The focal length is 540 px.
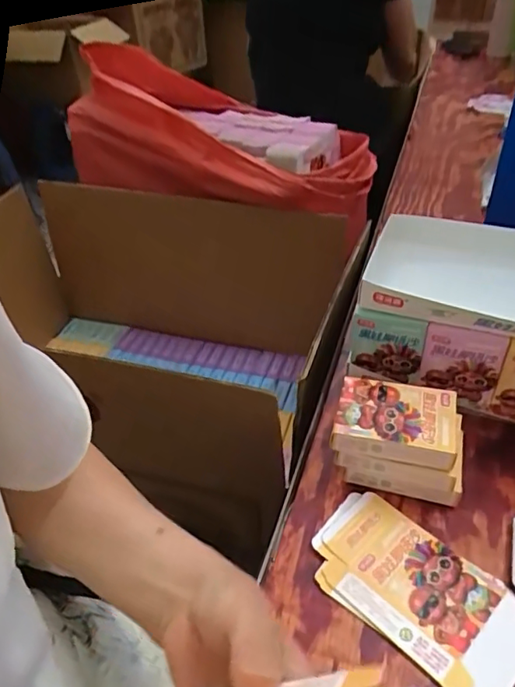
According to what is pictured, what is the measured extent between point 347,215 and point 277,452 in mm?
364

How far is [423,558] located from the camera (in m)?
0.402

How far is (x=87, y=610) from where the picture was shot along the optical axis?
0.427m

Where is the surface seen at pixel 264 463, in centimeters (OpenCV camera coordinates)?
(0.8, 12.6, 57.1)

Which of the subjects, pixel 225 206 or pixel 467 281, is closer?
pixel 467 281

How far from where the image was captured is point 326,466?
0.480 metres

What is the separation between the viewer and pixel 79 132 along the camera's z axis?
0.852m

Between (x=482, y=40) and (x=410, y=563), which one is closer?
(x=410, y=563)

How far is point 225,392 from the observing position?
0.522 m

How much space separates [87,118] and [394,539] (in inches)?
29.48

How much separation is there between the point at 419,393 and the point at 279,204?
409 mm

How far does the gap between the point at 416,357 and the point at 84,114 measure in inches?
25.55

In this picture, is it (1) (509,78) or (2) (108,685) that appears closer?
(2) (108,685)

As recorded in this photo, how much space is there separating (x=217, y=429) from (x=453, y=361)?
9.54 inches

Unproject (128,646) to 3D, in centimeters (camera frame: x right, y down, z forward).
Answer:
(-10.0, 23.5, 42.1)

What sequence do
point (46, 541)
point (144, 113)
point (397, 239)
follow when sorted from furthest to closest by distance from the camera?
1. point (144, 113)
2. point (397, 239)
3. point (46, 541)

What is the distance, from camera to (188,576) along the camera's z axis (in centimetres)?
32.1

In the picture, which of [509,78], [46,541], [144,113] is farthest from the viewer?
[509,78]

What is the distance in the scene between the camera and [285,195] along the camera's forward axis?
750 mm

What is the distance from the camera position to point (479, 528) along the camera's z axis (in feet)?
1.391

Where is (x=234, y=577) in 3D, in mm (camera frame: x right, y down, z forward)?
(-13, 135, 314)

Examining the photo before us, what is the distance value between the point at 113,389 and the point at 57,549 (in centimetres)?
23.1

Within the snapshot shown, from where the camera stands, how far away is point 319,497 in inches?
17.86
